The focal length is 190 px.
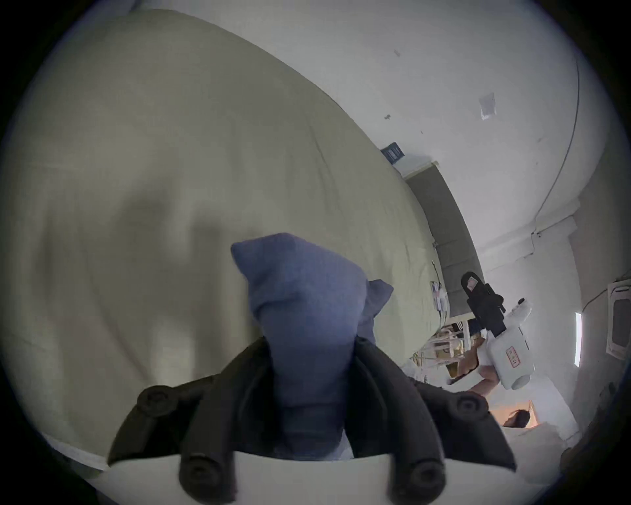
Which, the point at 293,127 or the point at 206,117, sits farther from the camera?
the point at 293,127

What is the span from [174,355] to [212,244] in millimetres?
99

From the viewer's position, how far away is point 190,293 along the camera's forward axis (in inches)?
4.86

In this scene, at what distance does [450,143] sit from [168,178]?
5.632ft

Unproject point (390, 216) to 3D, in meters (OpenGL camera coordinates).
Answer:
(0.250, 0.124, -0.582)

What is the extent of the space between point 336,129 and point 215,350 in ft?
2.08

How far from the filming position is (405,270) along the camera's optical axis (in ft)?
1.74

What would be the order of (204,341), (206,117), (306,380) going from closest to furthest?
(306,380), (204,341), (206,117)

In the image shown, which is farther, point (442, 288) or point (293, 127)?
point (442, 288)

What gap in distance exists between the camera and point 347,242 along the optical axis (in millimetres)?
316

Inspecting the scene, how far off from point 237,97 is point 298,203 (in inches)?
8.87

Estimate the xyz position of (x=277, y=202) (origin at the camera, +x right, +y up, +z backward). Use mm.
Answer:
(-48, 63, -223)

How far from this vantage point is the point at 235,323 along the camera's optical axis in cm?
14.3

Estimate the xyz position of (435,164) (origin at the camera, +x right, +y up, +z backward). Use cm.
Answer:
(97.9, 72.4, -120.7)

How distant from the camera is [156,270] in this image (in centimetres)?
10.8

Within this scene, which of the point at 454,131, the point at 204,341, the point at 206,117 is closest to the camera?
the point at 204,341

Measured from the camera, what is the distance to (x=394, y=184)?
2.868 ft

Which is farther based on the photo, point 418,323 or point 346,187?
point 418,323

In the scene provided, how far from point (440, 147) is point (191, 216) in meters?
1.68

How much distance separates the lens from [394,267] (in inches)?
18.09

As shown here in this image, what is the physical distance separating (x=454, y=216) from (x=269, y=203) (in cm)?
133.8

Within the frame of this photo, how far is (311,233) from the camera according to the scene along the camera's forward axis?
9.99 inches

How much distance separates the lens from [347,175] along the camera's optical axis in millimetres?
423
